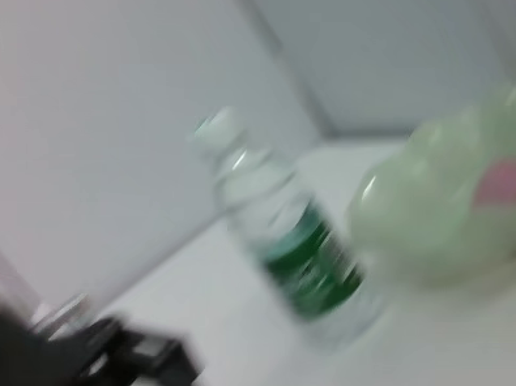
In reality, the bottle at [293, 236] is 5.8 centimetres wide.
